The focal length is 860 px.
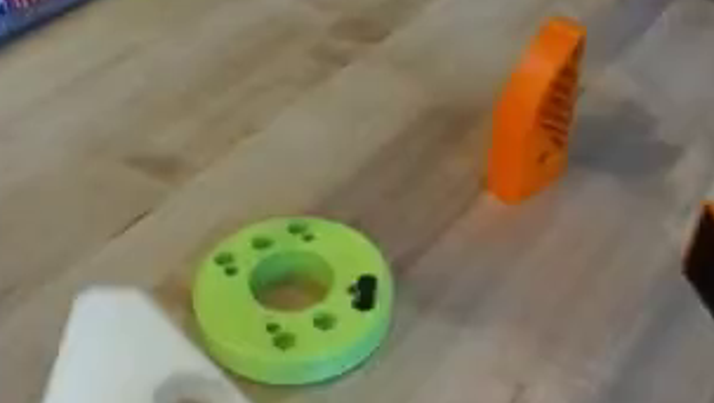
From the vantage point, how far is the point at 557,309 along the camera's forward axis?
39.2 cm

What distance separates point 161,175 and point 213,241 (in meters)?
0.066

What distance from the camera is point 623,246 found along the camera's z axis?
42.2cm

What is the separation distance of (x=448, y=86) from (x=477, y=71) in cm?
2.4

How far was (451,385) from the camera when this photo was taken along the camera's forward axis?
36.0 cm

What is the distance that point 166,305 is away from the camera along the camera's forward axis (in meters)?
0.397

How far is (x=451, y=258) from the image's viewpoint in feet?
1.373

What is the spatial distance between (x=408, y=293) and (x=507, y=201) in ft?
0.273

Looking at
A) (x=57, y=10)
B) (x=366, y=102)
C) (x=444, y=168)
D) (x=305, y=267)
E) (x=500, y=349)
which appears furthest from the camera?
(x=57, y=10)

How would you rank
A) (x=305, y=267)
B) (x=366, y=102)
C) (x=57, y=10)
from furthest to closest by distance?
(x=57, y=10), (x=366, y=102), (x=305, y=267)

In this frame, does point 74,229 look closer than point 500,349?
No

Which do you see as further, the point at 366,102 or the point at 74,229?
the point at 366,102

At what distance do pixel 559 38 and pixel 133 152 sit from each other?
24.4 centimetres

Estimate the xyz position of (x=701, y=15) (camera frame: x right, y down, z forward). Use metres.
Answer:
(0.230, -0.125, 0.592)

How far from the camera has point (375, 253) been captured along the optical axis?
15.48 inches

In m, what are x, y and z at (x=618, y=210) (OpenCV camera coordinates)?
(0.131, 0.005, 0.442)

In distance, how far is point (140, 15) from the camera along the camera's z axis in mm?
619

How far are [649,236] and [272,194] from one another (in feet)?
0.624

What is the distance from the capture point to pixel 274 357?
0.352 m

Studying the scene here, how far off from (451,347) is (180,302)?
0.126 metres

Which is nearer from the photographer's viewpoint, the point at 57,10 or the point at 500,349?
the point at 500,349

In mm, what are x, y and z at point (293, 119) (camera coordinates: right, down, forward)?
(-38, -50, 512)

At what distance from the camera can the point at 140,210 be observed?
0.450 meters
